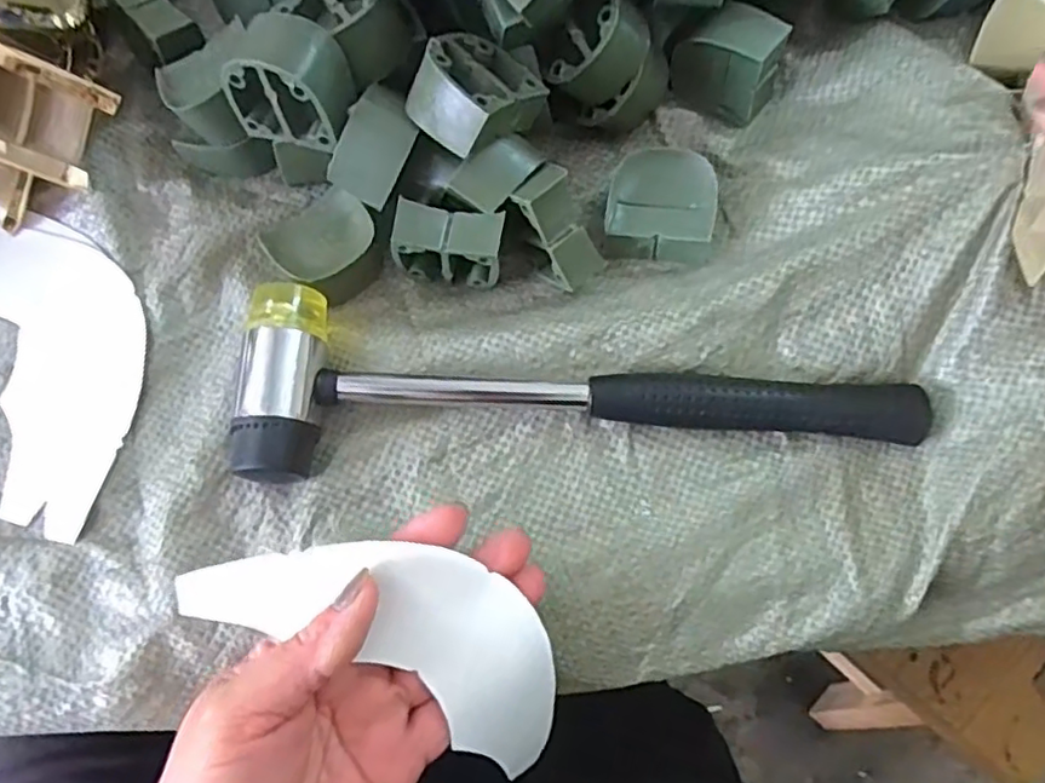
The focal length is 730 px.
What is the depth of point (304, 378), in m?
0.28
